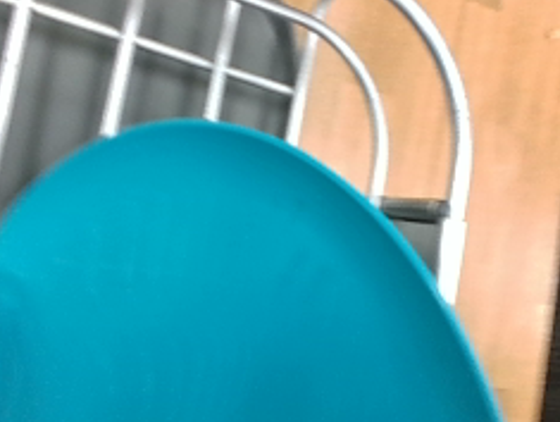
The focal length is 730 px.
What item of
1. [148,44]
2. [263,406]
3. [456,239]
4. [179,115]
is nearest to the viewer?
[263,406]

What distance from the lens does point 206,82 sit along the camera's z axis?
10.05 inches

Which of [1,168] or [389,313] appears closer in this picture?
[389,313]

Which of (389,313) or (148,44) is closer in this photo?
(389,313)

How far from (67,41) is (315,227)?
5.01 inches

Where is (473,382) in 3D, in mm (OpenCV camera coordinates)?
(32, 28, 122)

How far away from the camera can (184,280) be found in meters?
0.175

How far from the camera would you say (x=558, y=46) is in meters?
0.378

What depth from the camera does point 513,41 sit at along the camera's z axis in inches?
14.33

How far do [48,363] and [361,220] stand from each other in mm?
104

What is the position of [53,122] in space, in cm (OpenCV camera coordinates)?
(-7.2, -2.8, 23.3)

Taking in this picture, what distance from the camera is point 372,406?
5.44 inches

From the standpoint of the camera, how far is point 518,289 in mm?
371

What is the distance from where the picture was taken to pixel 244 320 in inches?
6.39

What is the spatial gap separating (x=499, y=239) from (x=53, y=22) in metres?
0.237

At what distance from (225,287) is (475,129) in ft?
0.737

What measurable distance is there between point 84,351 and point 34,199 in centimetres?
4.2

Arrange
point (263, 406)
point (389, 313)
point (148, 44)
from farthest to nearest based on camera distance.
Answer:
point (148, 44) → point (263, 406) → point (389, 313)

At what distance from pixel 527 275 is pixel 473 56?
0.115 m

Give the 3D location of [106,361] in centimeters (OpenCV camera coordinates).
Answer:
(-4.4, 3.8, 18.8)

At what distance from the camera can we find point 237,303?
0.538 ft

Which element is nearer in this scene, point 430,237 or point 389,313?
point 389,313

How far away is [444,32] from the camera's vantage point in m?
0.344
